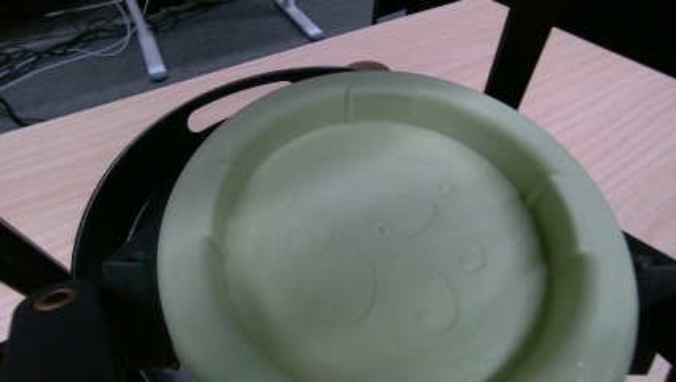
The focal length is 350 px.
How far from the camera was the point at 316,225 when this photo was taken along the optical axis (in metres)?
0.08

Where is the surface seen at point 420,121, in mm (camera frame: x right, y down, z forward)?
(22, -18, 91)

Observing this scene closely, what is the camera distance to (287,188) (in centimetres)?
8.1

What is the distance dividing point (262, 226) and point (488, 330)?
50 mm

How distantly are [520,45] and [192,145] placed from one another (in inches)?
8.92

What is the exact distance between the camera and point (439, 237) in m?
0.07

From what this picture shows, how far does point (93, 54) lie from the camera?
5.022 ft

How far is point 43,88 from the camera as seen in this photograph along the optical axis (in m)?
1.37

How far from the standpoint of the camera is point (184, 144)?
0.26 m

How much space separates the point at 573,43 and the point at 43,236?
513 mm

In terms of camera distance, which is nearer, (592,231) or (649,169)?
(592,231)

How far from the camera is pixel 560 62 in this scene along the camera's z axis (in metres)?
0.35

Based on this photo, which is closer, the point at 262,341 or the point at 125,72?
the point at 262,341

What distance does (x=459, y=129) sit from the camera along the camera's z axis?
0.09 meters

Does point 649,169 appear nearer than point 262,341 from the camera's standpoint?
No

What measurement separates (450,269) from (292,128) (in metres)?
0.05

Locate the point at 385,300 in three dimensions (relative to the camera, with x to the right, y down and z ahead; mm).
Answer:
(9, 21, 68)

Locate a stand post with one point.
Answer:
(517, 51)
